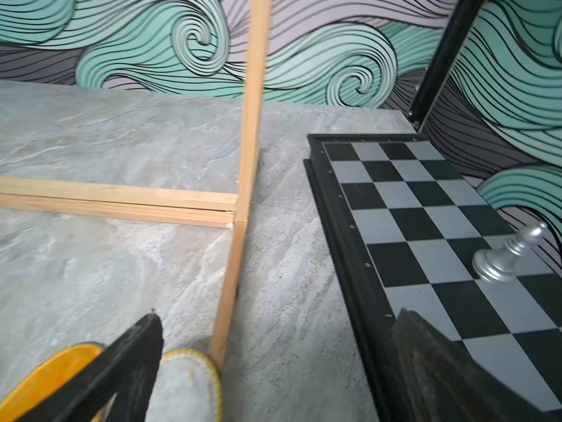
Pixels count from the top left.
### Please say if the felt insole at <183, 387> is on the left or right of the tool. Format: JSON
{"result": "left"}

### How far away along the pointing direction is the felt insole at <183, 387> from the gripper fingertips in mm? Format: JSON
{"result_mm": 34}

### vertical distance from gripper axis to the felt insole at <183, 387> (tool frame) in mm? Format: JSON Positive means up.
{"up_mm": -93}

